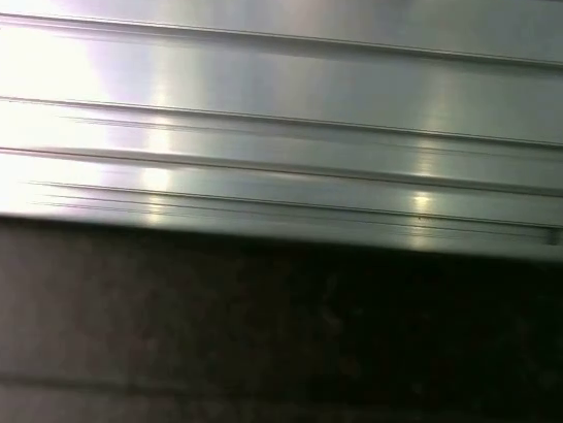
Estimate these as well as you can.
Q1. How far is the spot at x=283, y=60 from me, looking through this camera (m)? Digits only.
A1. 0.204

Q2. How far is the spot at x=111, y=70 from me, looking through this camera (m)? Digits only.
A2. 0.203

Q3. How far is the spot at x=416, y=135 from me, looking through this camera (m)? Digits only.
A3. 0.214

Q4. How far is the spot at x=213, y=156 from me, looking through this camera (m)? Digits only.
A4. 0.216

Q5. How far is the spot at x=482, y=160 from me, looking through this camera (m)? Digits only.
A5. 0.216

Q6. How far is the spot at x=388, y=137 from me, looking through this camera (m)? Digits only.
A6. 0.215

